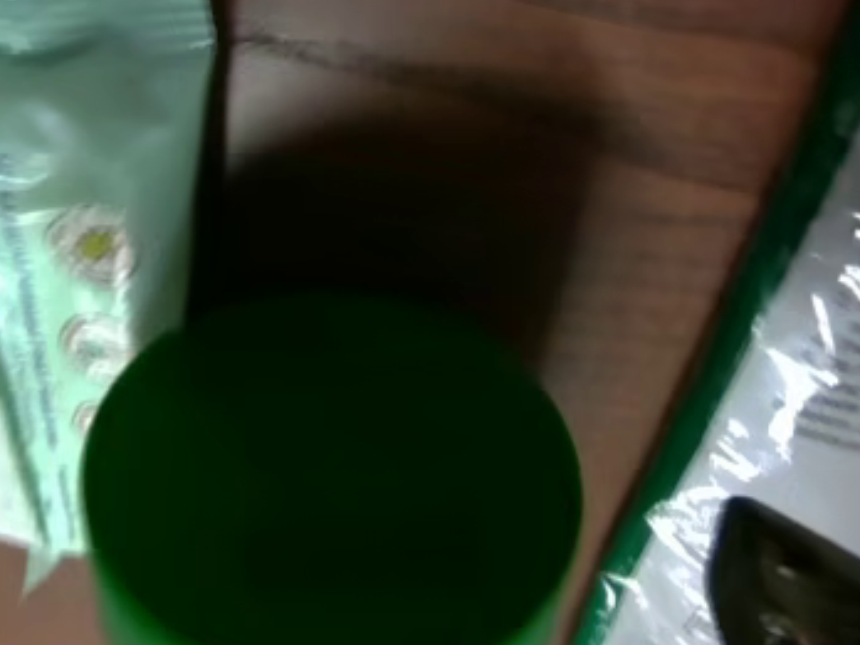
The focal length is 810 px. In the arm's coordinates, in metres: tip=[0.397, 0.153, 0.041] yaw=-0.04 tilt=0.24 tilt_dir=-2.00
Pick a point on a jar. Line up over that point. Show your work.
Jar: pixel (332, 475)
Spot straight below the gripper: (314, 572)
Gap right in the picture ≈ 0.001 m
Gap up in the picture ≈ 0.004 m
Picture right, in the arm's axes = (cos(yaw), sin(yaw)) = (cos(-0.04), sin(-0.04)) = (0.999, -0.040)
Picture up, in the arm's axes = (-sin(yaw), cos(yaw)) = (0.040, 0.999)
Move = gap right × picture right + gap up × picture up = 0.001 × (0.999, -0.040) + 0.004 × (0.040, 0.999) = (0.001, 0.004) m
Goal = tip + move = (0.397, 0.153) + (0.001, 0.004) = (0.398, 0.157) m
Length of the move = √(0.001² + 0.004²) = 0.004 m
Lined up already (within 0.02 m)? 0.004 < 0.02, so yes
